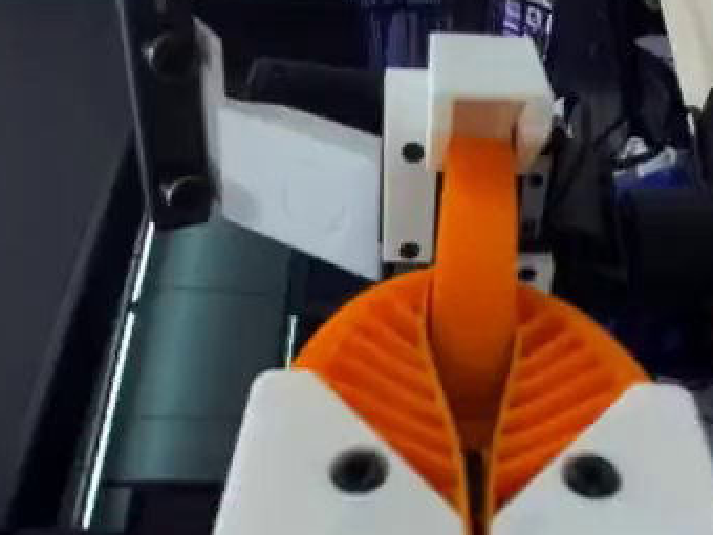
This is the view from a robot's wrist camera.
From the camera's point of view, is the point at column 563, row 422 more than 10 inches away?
Nope
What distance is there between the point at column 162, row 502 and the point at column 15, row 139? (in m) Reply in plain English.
The direct distance between the point at column 162, row 502 and the point at column 15, row 139 works out to 2.065 metres.
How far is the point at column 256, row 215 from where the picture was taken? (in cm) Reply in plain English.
Relative to the camera, the point at column 256, row 215 sits at a depth of 35.4 centimetres.
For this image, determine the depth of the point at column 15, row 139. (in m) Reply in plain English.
The camera sees the point at column 15, row 139 at a depth of 3.252 metres.
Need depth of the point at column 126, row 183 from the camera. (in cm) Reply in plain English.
The camera sees the point at column 126, row 183 at a depth of 333.2 centimetres.
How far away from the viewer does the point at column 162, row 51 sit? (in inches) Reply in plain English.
The point at column 162, row 51 appears at a camera distance of 12.9 inches.
